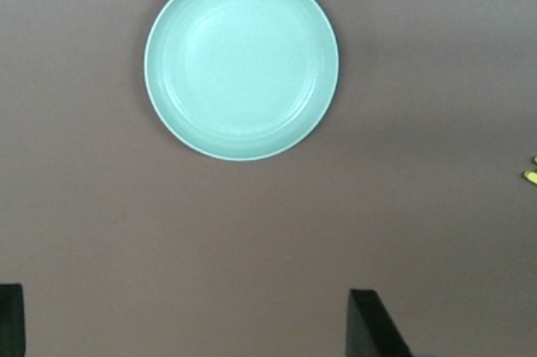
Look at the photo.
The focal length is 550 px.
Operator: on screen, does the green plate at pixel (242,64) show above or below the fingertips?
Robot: The green plate at pixel (242,64) appears above the fingertips in the image.
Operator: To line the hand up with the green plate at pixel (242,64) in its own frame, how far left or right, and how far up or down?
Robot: The gripper should go 33 mm right and 73 mm up.
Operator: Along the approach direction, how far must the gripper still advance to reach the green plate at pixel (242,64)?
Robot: Close to 430 mm.
